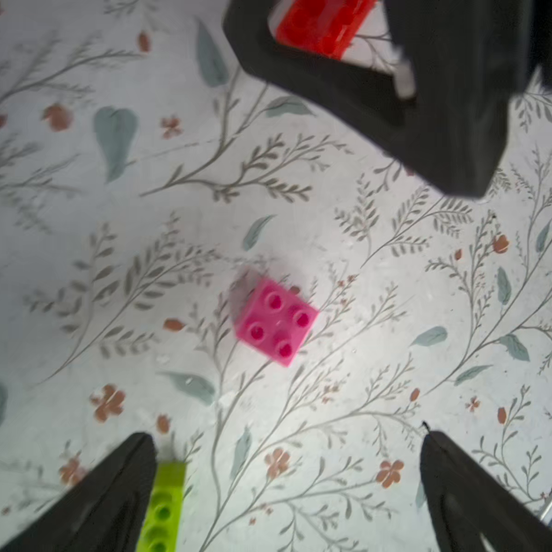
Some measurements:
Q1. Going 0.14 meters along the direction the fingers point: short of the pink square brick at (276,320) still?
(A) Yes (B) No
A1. B

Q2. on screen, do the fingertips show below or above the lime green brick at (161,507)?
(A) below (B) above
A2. B

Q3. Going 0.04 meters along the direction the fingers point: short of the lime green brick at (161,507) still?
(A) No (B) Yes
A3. A

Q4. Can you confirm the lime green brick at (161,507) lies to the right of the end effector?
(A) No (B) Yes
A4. A

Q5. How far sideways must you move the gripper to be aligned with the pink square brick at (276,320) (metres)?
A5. 0.010 meters to the left

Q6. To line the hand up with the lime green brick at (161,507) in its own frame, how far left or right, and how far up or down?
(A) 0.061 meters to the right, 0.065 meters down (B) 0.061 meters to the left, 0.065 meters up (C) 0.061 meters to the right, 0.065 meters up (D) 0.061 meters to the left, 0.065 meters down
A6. D

